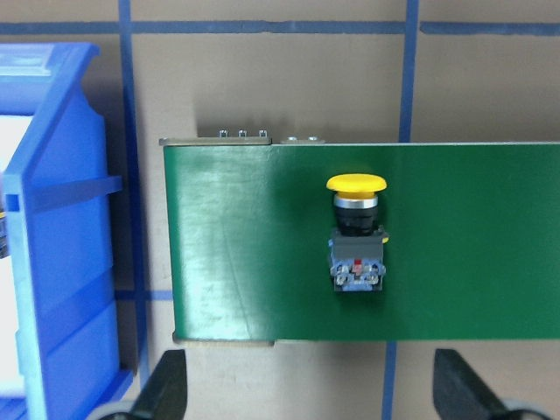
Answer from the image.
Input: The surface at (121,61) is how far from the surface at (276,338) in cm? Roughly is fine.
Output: 27
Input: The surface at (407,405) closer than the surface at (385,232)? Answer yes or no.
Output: No
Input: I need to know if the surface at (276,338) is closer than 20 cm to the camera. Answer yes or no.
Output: No
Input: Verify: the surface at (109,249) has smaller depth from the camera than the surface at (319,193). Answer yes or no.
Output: No
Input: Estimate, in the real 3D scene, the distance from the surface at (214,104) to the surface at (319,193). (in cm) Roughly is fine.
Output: 13
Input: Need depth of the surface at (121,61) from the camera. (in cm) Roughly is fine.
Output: 36
